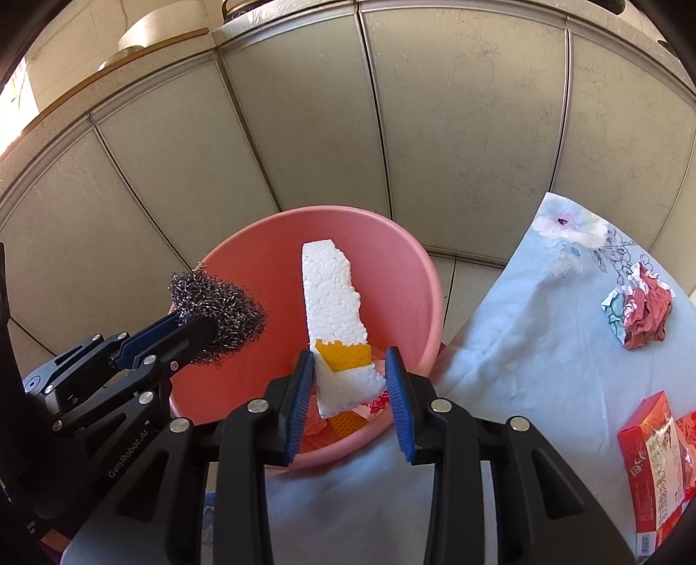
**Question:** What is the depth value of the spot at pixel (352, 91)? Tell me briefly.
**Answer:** Maybe 45.9 cm.

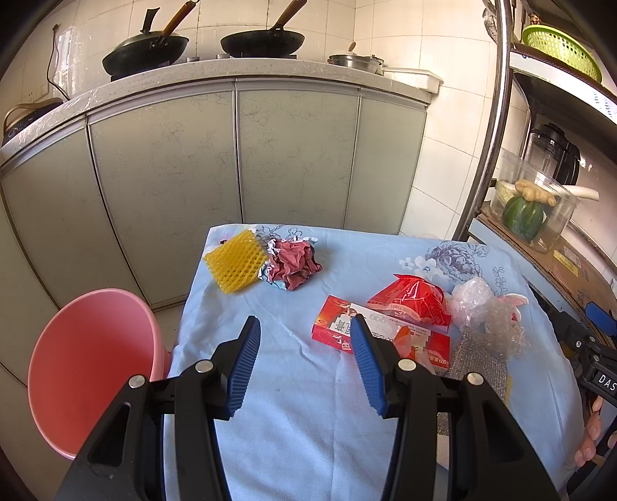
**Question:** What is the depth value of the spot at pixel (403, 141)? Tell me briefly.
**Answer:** Maybe 80.8 cm.

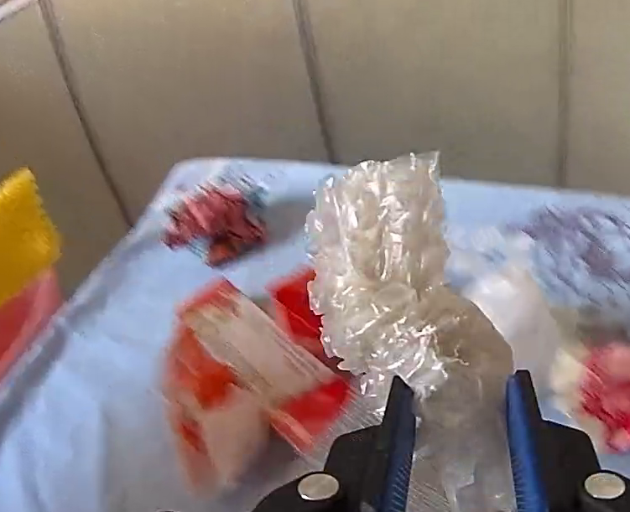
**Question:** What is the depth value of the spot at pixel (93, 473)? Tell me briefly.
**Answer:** Maybe 26.4 cm.

